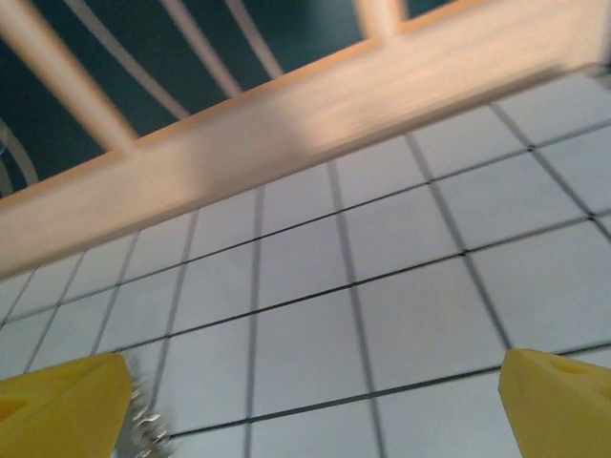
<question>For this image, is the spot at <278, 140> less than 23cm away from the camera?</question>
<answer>No.</answer>
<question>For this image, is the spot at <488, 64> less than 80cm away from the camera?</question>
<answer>Yes.</answer>
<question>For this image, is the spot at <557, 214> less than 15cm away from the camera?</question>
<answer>No.</answer>
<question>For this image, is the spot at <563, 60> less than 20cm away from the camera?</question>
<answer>No.</answer>
